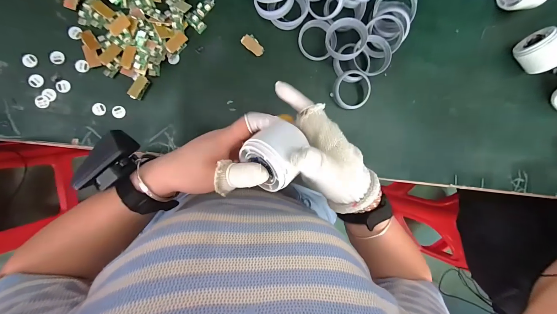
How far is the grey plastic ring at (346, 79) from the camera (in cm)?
37.5
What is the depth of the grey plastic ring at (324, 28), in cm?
37.2
